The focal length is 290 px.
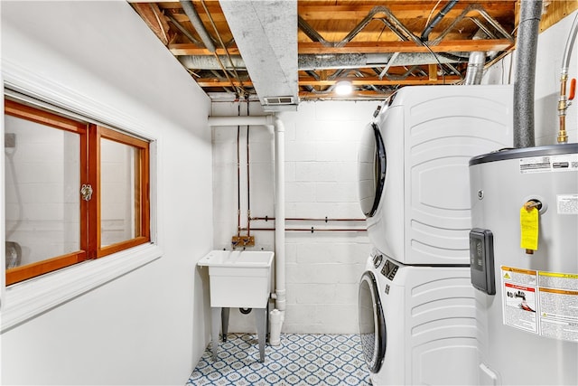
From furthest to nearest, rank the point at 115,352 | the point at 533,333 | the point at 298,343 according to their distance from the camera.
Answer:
the point at 298,343 > the point at 115,352 > the point at 533,333

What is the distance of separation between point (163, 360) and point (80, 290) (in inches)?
39.4

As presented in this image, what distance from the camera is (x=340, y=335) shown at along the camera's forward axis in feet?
9.77

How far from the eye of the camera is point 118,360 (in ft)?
4.55

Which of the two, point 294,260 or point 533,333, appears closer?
point 533,333

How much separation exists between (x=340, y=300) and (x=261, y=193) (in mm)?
1391

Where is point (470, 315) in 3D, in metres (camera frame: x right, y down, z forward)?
(0.93, 0.63, 1.47)

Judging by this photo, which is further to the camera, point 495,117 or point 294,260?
point 294,260

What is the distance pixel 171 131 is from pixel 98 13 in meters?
0.81

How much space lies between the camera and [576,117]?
4.45 ft

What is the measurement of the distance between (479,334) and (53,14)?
2.19 metres

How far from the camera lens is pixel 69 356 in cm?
108

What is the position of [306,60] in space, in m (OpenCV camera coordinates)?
(0.13, -0.99, 2.13)

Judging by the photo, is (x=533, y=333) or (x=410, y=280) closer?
(x=533, y=333)

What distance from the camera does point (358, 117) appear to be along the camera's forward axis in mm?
2982

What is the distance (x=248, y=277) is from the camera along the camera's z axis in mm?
2471

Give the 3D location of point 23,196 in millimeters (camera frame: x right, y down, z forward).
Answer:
(-932, 13, 1006)

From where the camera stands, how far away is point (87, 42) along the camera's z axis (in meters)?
1.19

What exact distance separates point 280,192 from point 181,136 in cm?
109

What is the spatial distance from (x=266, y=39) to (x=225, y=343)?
272 cm

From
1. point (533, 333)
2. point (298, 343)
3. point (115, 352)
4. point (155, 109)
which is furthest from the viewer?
point (298, 343)

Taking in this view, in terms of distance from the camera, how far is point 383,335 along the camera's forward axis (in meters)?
1.57

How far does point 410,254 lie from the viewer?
4.81 ft
